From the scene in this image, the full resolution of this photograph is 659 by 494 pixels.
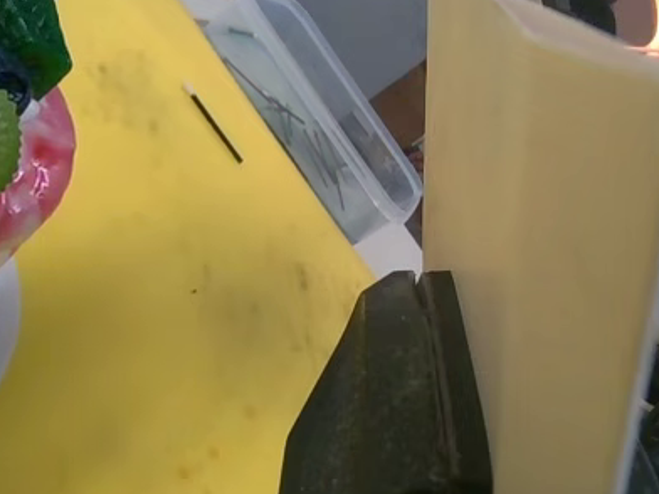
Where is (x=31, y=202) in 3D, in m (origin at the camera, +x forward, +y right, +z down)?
(0.146, -0.064, -0.010)

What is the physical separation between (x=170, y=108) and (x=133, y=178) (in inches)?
3.16

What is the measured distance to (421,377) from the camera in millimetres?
64

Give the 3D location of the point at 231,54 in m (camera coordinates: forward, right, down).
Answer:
(0.505, -0.074, -0.146)

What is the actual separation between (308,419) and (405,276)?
24mm

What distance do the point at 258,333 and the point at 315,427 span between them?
0.255 metres

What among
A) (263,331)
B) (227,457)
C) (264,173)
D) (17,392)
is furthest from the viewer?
(264,173)

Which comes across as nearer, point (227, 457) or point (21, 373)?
point (21, 373)

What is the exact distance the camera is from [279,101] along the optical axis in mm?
511

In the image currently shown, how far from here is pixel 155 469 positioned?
22.1 cm

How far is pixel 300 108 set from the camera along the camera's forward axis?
513 mm

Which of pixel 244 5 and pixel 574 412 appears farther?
pixel 244 5

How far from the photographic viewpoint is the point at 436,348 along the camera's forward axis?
6.7 cm

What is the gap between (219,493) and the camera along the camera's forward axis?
23.8 cm

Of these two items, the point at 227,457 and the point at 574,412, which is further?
the point at 227,457

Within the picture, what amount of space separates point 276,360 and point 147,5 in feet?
0.822

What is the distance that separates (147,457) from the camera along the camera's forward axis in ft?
0.726

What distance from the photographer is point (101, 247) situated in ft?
0.855

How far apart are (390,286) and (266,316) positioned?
0.836 ft

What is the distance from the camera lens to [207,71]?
0.446m

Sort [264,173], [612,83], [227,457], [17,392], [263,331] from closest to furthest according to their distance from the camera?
[612,83] → [17,392] → [227,457] → [263,331] → [264,173]

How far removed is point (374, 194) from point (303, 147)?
0.066 metres

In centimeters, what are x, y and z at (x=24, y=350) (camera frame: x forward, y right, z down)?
(20.7, -9.2, 3.1)
